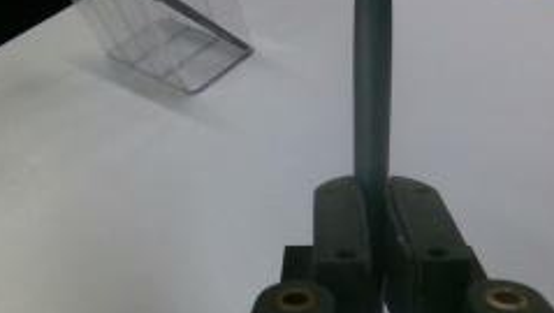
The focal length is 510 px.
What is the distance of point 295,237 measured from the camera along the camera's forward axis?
8.77 inches

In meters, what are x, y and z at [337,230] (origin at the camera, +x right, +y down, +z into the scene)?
(0.010, 0.012, 0.078)

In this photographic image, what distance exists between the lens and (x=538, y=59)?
0.261 m

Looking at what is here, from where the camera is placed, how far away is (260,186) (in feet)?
0.835

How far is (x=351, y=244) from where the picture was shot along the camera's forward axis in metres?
0.074

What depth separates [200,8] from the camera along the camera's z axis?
32.0 cm

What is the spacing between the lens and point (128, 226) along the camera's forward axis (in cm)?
26.3

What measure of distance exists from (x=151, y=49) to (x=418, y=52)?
0.546 ft

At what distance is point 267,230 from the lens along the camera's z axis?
0.231m

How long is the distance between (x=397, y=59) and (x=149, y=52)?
0.158 metres

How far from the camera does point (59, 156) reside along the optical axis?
0.331 m

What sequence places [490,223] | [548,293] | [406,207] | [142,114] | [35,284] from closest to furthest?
1. [406,207]
2. [548,293]
3. [490,223]
4. [35,284]
5. [142,114]

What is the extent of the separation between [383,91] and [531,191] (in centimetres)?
14.6

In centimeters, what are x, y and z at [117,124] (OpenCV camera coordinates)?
(-10.2, -2.0, 34.0)

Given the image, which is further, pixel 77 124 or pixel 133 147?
pixel 77 124

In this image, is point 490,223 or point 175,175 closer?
point 490,223

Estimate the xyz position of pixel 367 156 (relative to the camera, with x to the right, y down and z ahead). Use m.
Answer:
(0.016, 0.000, 0.088)

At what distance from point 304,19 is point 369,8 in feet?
0.951

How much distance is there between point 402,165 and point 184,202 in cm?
11.2

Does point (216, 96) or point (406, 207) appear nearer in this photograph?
point (406, 207)

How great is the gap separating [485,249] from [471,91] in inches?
4.00

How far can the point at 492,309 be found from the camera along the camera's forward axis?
6.2 centimetres

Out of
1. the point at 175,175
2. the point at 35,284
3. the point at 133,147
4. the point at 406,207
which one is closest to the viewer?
the point at 406,207
